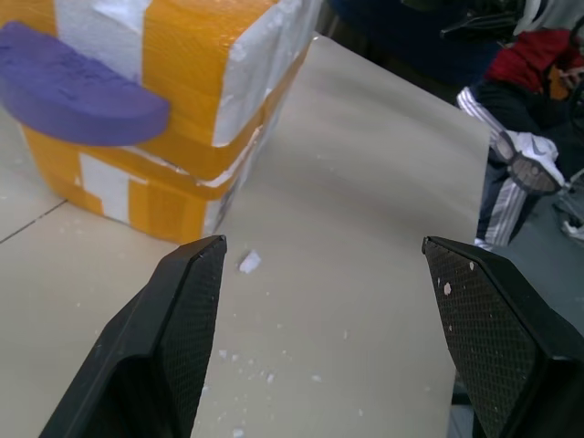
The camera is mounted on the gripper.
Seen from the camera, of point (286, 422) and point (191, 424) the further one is point (286, 422).
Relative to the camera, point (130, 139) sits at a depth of 20 cm.
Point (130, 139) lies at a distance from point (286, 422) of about 22 cm.
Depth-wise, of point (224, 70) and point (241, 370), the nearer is point (224, 70).
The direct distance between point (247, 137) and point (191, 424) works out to 23 cm.
